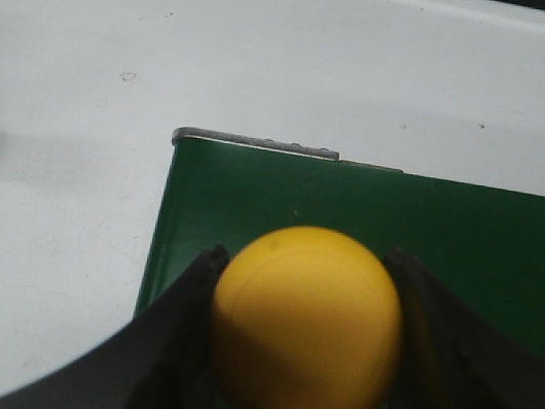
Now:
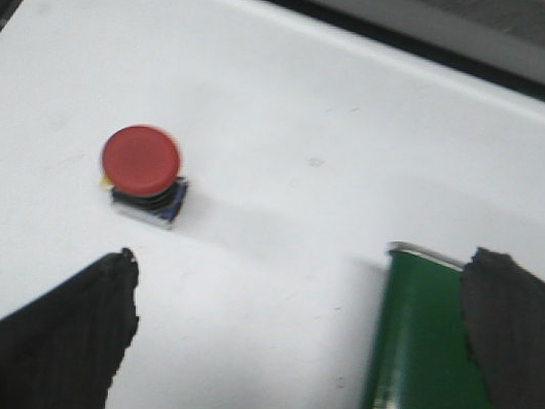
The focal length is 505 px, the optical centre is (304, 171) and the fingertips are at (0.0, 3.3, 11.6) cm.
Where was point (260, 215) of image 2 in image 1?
[67, 142]
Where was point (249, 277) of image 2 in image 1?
[56, 209]
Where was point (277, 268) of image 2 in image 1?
[88, 194]
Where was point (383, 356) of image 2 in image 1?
[162, 240]
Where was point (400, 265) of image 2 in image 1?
[182, 150]
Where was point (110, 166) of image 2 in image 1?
out of view
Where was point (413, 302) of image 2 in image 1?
[195, 184]
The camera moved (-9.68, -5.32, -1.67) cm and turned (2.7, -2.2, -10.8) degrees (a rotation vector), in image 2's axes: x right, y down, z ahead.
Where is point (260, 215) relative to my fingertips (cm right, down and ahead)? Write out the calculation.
Match in image 1: (67, 142)
Lens distortion: small
Corrected for the turn = (67, 142) rotated by (-2.7, 2.2, 10.8) degrees = (98, 125)
Parallax in x = 98 − 260 = -162 px
Pixels from centre = 98 − 304 = -206 px
Depth = (focal length × move right − pixels from centre × move ahead) ÷ parallax = (505 × (-9.68) − (-206) × (-1.67)) ÷ (-162) = (-4888.4 − 344.02) ÷ (-162) = -5232.42 ÷ (-162) = 32.3 cm
Right of the camera = (x − centre x) × depth ÷ focal length = (260 − 304) × 32.3 ÷ 505 = -2.8 cm
Down from the camera = (y − centre y) × depth ÷ focal length = (215 − 171) × 32.3 ÷ 505 = 2.8 cm
From the fingertips = (right, down, depth) − fingertips = (-2.8, 2.8, 32.3) − (0.0, 3.3, 11.6) = (-2.8, -0.5, 20.7) cm
Would closing now pinch that exact spot? no
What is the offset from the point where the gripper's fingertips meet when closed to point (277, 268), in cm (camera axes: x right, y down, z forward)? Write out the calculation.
Match in image 1: (88, 194)
Lens distortion: small
Corrected for the turn = (88, 194) rotated by (-2.7, 2.2, 10.8) degrees = (108, 179)
Parallax in x = 108 − 277 = -169 px
Pixels from centre = 108 − 304 = -196 px
Depth = (focal length × move right − pixels from centre × move ahead) ÷ parallax = (505 × (-9.68) − (-196) × (-1.67)) ÷ (-169) = (-4888.4 − 327.32) ÷ (-169) = -5215.72 ÷ (-169) = 30.9 cm
Right of the camera = (x − centre x) × depth ÷ focal length = (277 − 304) × 30.9 ÷ 505 = -1.7 cm
Down from the camera = (y − centre y) × depth ÷ focal length = (268 − 171) × 30.9 ÷ 505 = 5.9 cm
From the fingertips = (right, down, depth) − fingertips = (-1.7, 5.9, 30.9) − (0.0, 3.3, 11.6) = (-1.7, 2.6, 19.3) cm
Would closing now pinch that exact spot? no
